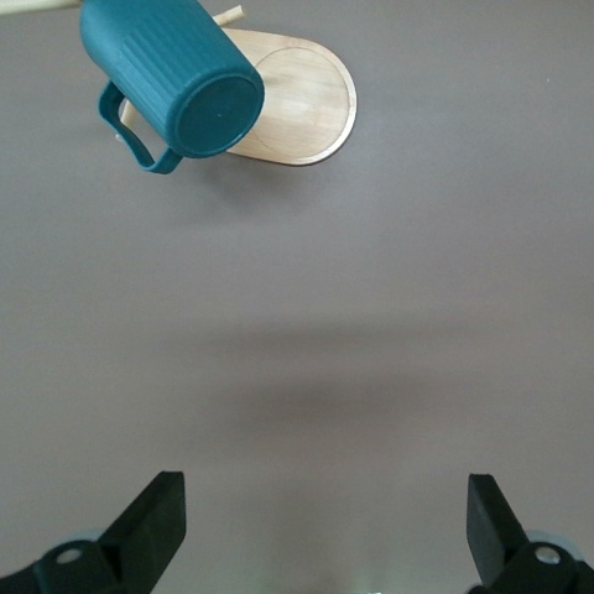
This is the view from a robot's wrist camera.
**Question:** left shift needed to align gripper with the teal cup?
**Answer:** Yep

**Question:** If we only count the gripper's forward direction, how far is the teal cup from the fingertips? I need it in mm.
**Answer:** 138

